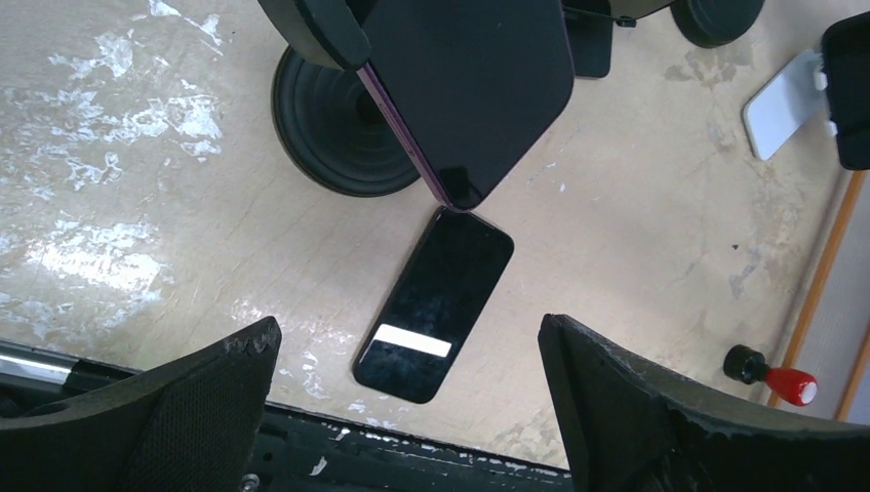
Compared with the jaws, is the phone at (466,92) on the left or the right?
Right.
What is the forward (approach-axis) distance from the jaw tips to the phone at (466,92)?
About 4 cm.
